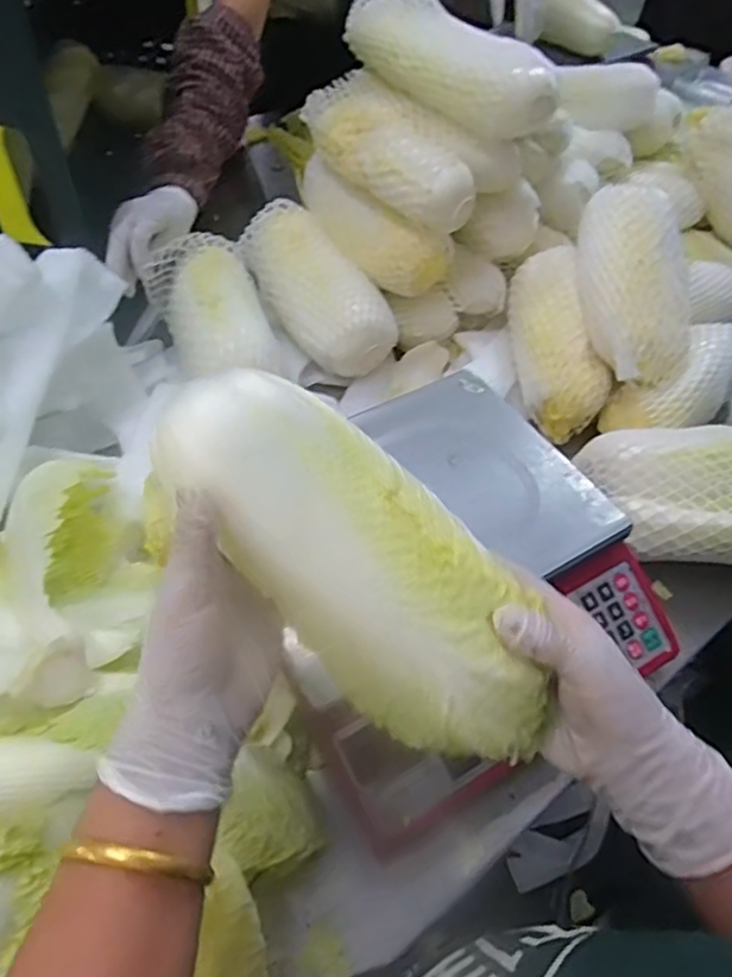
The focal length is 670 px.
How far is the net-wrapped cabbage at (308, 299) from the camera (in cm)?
78.6
